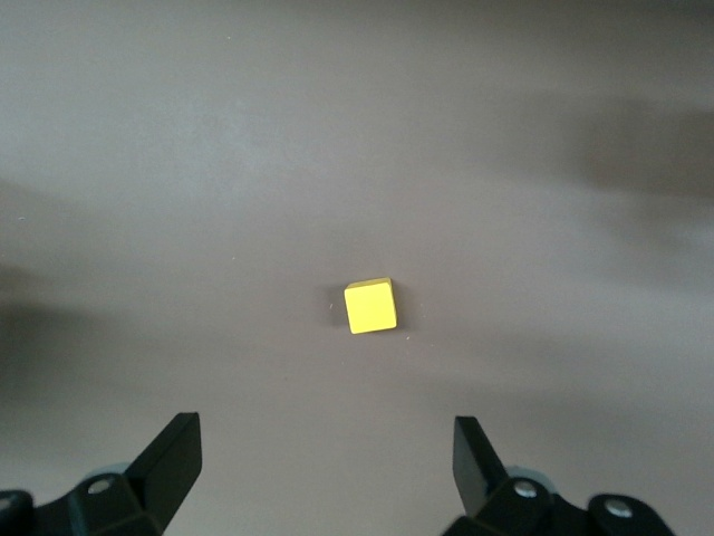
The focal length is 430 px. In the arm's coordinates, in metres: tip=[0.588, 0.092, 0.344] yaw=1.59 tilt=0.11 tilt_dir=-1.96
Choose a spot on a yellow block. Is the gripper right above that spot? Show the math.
Yellow block: pixel (368, 298)
Going straight down, the gripper lands at: (374, 304)
Gap right in the picture ≈ -0.006 m
Gap up in the picture ≈ 0.006 m
Picture right, in the arm's axes = (cos(yaw), sin(yaw)) = (cos(1.59), sin(1.59)) = (-0.019, 1.000)
Picture up, in the arm's axes = (-sin(yaw), cos(yaw)) = (-1.000, -0.019)
Move = gap right × picture right + gap up × picture up = -0.006 × (-0.019, 1.000) + 0.006 × (-1.000, -0.019) = (-0.006, -0.006) m
Target = tip + move = (0.588, 0.092) + (-0.006, -0.006) = (0.582, 0.086) m
Distance to move = √((-0.006)² + (-0.006)²) = 0.008 m
Lined up (within 0.02 m)? 0.008 < 0.02, so yes
